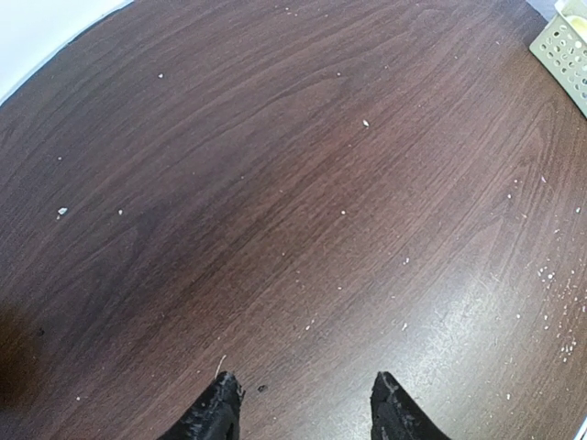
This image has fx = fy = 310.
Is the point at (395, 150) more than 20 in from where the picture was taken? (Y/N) N.
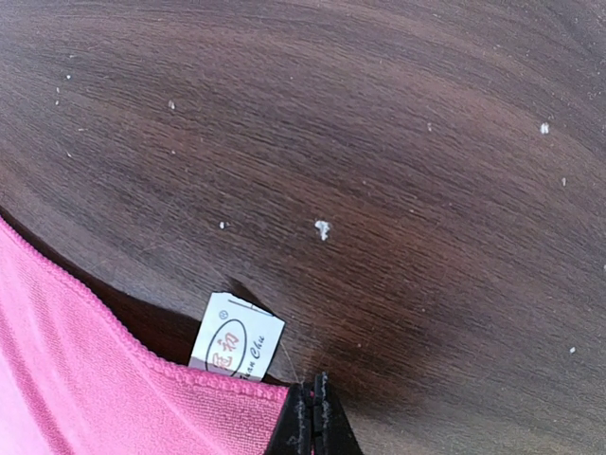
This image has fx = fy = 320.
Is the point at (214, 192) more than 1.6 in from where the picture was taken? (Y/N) Y.
